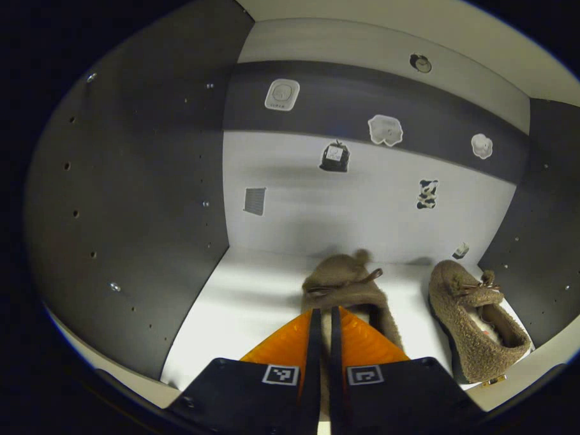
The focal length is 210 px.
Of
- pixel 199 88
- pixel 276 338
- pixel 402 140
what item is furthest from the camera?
pixel 402 140

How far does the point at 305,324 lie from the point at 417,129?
0.275 meters

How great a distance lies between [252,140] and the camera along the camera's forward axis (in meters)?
0.242

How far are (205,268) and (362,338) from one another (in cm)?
22.4

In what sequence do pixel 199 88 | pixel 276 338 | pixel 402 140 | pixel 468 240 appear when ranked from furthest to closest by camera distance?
pixel 468 240
pixel 402 140
pixel 199 88
pixel 276 338

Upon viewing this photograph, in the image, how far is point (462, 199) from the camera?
0.789ft

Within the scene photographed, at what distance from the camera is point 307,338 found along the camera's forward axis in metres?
0.095

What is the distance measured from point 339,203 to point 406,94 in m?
0.195

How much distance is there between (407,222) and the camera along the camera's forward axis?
0.276 meters

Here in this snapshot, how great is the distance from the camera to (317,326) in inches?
4.14

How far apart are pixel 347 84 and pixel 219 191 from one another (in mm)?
229

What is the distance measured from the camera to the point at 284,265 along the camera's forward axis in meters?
0.302

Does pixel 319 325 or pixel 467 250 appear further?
pixel 467 250

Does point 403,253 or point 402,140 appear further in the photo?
point 403,253

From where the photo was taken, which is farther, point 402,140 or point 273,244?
point 273,244

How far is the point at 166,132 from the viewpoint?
0.463 feet

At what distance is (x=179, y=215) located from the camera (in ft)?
0.628

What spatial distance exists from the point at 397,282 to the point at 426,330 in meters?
0.108

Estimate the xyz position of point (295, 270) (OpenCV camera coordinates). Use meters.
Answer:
(0.006, 0.089, 0.293)

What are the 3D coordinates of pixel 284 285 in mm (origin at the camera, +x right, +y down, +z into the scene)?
(-10, 103, 260)

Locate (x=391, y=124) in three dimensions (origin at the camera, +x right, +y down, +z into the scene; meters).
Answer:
(0.121, -0.134, 0.208)

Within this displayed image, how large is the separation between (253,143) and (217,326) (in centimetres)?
25.0

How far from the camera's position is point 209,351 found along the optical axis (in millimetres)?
153
